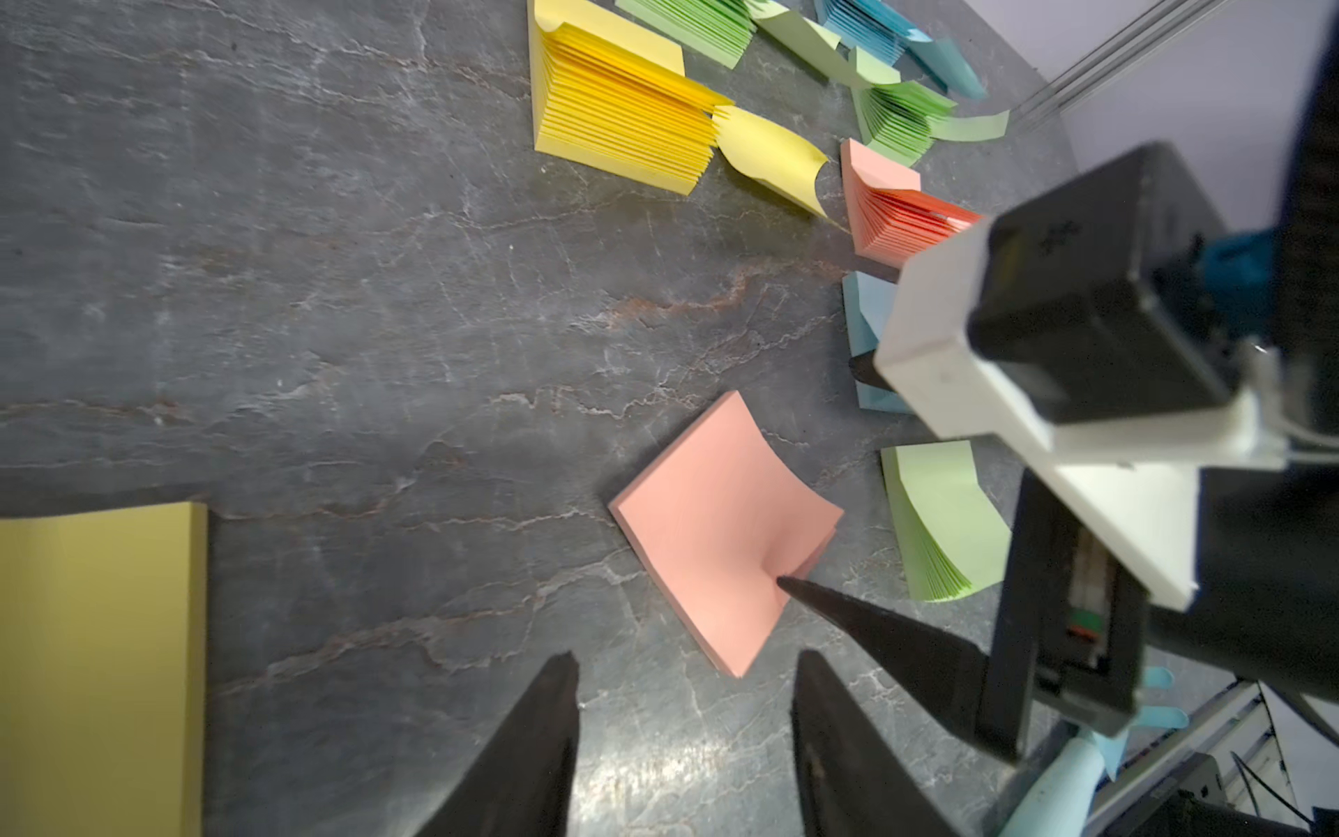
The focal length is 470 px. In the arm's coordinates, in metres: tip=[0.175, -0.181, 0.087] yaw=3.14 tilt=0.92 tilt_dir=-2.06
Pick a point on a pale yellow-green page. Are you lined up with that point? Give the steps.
Pale yellow-green page: pixel (118, 748)
Spot straight below the gripper: (556, 639)
Error right in the image ≈ -0.095 m
Error up in the image ≈ -0.013 m
Image right, in the arm's axes = (cos(yaw), sin(yaw)) = (cos(3.14), sin(3.14)) = (-1.000, 0.002)
Image up, in the arm's axes = (-sin(yaw), cos(yaw)) = (-0.002, -1.000)
Move = error right * image right + error up * image up = -0.095 * (-1.000, 0.002) + (-0.013) * (-0.002, -1.000) = (0.095, 0.013) m
Goal = tip + move = (0.175, -0.181) + (0.095, 0.013) = (0.270, -0.168) m
Distance to move = sqrt(0.095^2 + 0.013^2) = 0.096 m
Lined up (within 0.02 m)? 0.096 >= 0.02, so no
